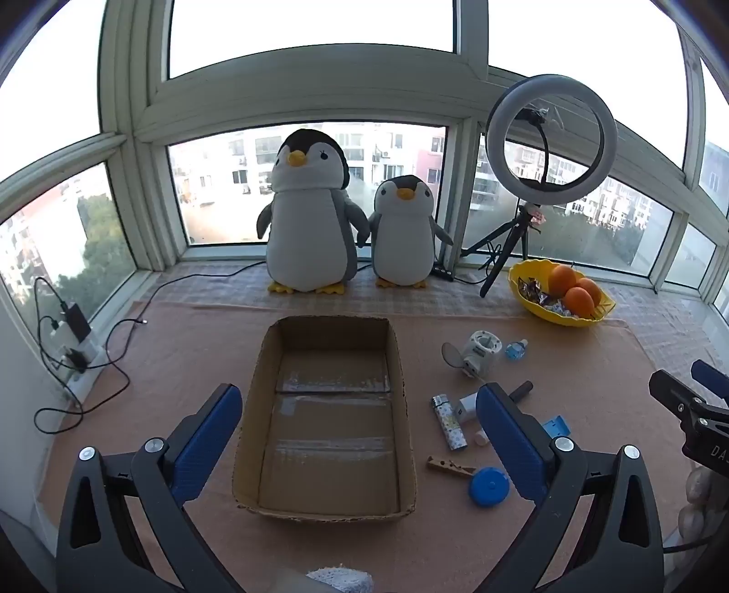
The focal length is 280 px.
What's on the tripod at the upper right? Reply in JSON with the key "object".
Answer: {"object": "ring light"}
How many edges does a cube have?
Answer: Twelve
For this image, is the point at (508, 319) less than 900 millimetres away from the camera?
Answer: yes
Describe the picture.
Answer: Two dark robot gripper arms with blue pads reach over a table by large windows, where there are an open cardboard box, two penguin plush toys, a ring light on a tripod, a yellow bowl of orange fruit and various small items.
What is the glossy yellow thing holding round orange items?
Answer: A bowl or basket
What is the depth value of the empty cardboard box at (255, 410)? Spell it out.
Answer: two hundred eighty-nine millimetres
